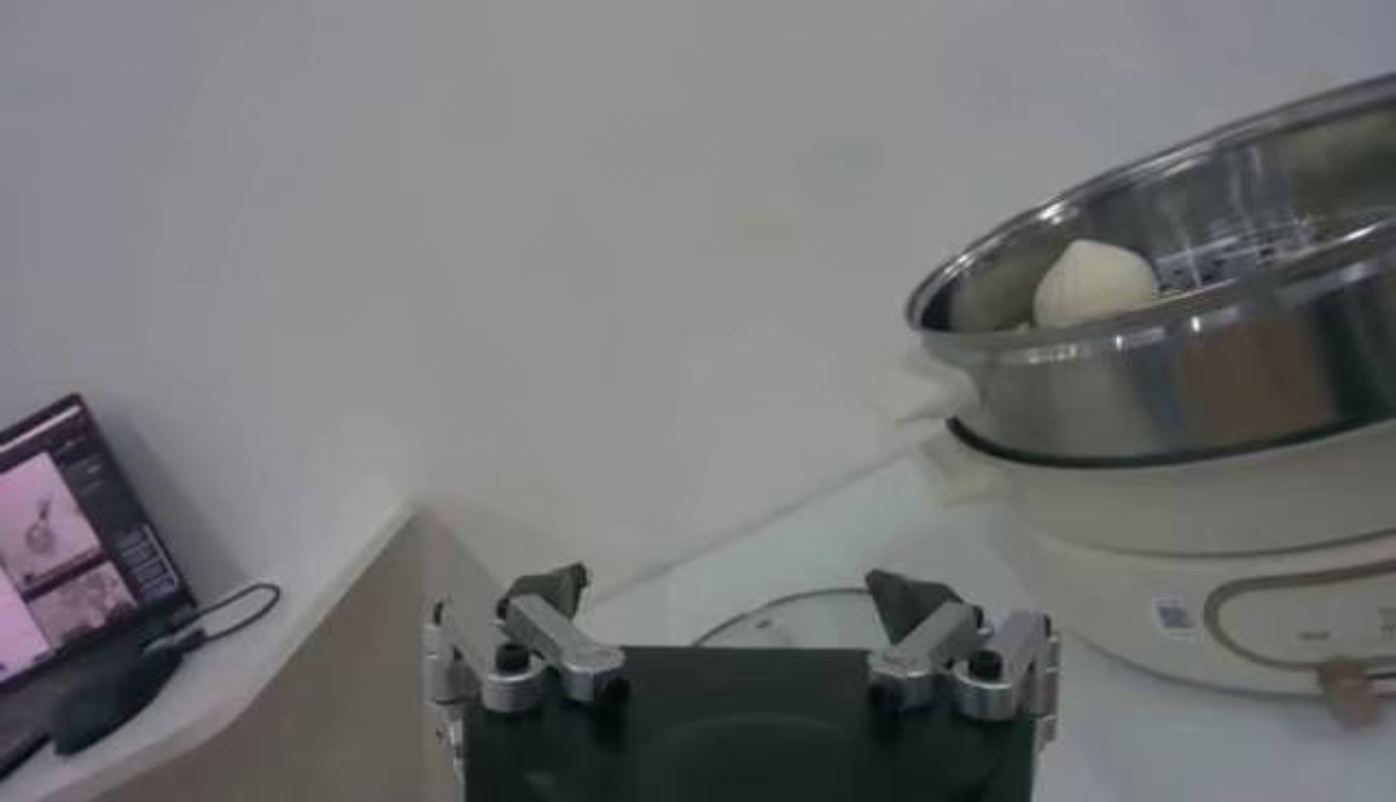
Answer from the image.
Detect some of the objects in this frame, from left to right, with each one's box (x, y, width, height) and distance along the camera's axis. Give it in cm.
- black laptop: [0, 394, 194, 380], 75.1 cm
- black computer mouse: [50, 647, 135, 107], 52.4 cm
- white electric steamer pot: [886, 76, 510, 617], 31.5 cm
- metal steamer basket: [907, 76, 489, 393], 45.5 cm
- white steamed bun: [1034, 240, 124, 87], 46.3 cm

